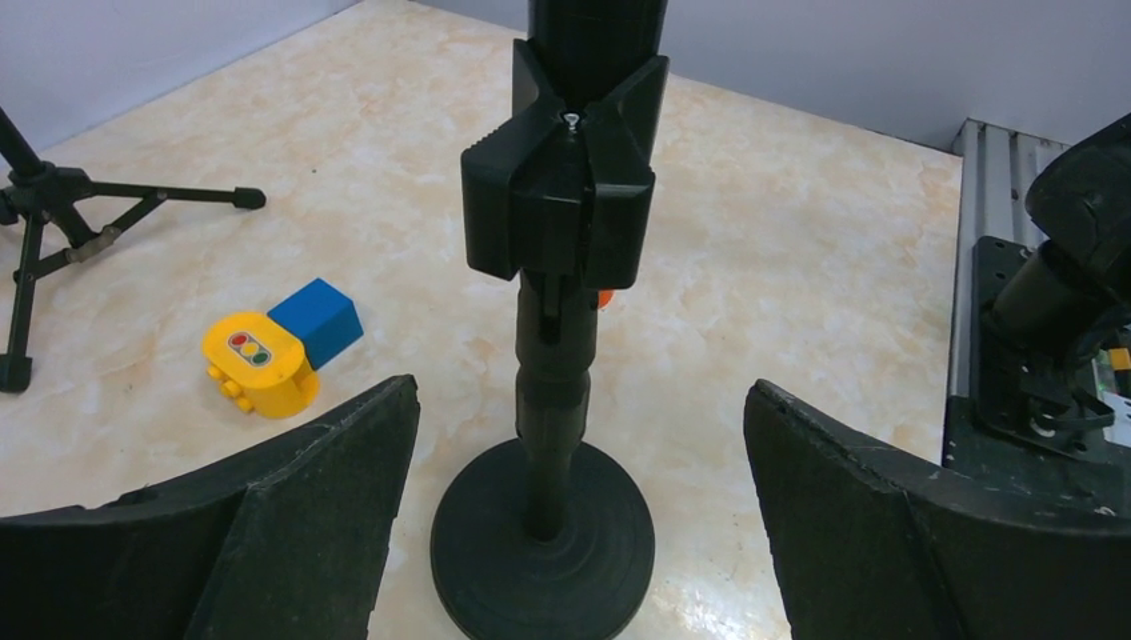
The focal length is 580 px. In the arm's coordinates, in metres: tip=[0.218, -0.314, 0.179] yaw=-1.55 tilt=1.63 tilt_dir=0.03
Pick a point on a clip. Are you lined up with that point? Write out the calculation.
Clip: at (560, 187)
Going straight down, the gripper lands at: (574, 394)
Error right in the image ≈ -0.005 m
Error up in the image ≈ 0.008 m
Image right, in the arm's axes = (cos(yaw), sin(yaw)) = (cos(-1.55), sin(-1.55)) = (0.021, -1.000)
Image up, in the arm's axes = (-sin(yaw), cos(yaw)) = (1.000, 0.021)
Move = error right × image right + error up × image up = -0.005 × (0.021, -1.000) + 0.008 × (1.000, 0.021) = (0.008, 0.005) m
Target = tip + move = (0.218, -0.314) + (0.008, 0.005) = (0.226, -0.309) m
Distance to move = √(0.008² + 0.005²) = 0.009 m
Lined up (within 0.02 m)? 0.009 < 0.02, so yes
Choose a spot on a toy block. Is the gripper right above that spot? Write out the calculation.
Toy block: at (259, 362)
Going straight down, the gripper lands at: (574, 394)
Error right in the image ≈ -0.167 m
Error up in the image ≈ 0.108 m
Image right, in the arm's axes = (cos(yaw), sin(yaw)) = (cos(-1.55), sin(-1.55)) = (0.021, -1.000)
Image up, in the arm's axes = (-sin(yaw), cos(yaw)) = (1.000, 0.021)
Move = error right × image right + error up × image up = -0.167 × (0.021, -1.000) + 0.108 × (1.000, 0.021) = (0.104, 0.169) m
Target = tip + move = (0.218, -0.314) + (0.104, 0.169) = (0.322, -0.145) m
Distance to move = √(0.104² + 0.169²) = 0.198 m
Lined up (within 0.02 m)? 0.198 ≥ 0.02, so no
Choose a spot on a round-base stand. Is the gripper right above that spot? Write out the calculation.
Round-base stand: at (547, 535)
Going straight down, the gripper lands at: (574, 394)
Error right in the image ≈ -0.007 m
Error up in the image ≈ 0.025 m (as if seen from straight overhead; perspective puts the point's pixel below the landing spot)
Image right, in the arm's axes = (cos(yaw), sin(yaw)) = (cos(-1.55), sin(-1.55)) = (0.021, -1.000)
Image up, in the arm's axes = (-sin(yaw), cos(yaw)) = (1.000, 0.021)
Move = error right × image right + error up × image up = -0.007 × (0.021, -1.000) + 0.025 × (1.000, 0.021) = (0.025, 0.008) m
Target = tip + move = (0.218, -0.314) + (0.025, 0.008) = (0.243, -0.306) m
Distance to move = √(0.025² + 0.008²) = 0.026 m
Lined up (within 0.02 m)? 0.026 ≥ 0.02, so no
